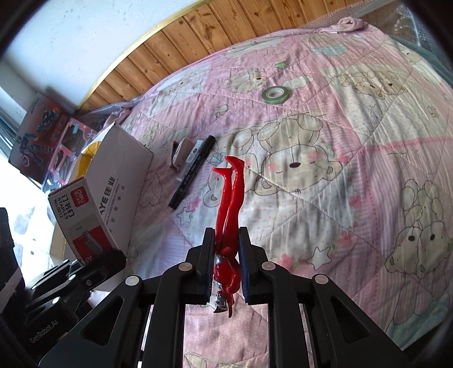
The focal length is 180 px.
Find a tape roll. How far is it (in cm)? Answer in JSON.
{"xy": [276, 95], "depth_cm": 27.3}
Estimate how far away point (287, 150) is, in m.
0.216
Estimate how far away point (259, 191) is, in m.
0.211
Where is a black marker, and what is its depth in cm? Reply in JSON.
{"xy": [206, 146], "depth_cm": 28.1}
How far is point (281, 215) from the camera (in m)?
0.184
